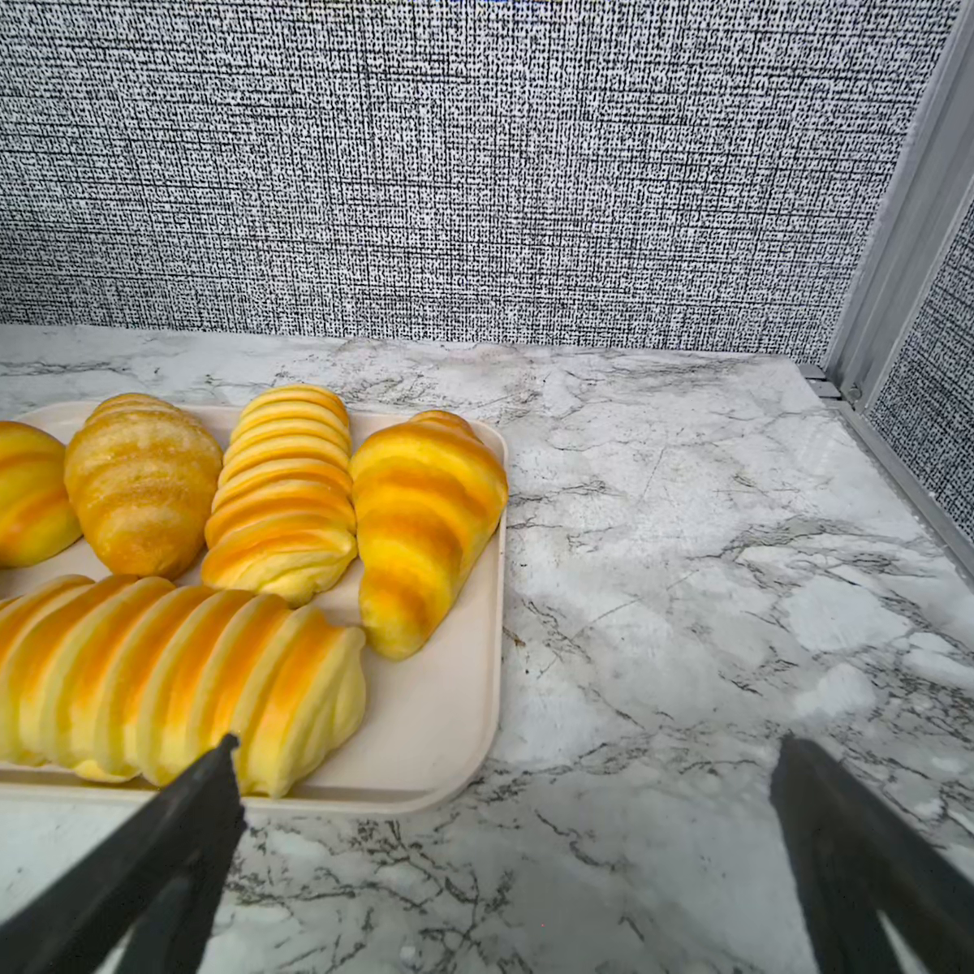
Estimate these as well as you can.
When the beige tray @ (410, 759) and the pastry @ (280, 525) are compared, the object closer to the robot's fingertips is the beige tray.
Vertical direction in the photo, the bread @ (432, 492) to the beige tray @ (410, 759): down.
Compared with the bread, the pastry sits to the left in the photo.
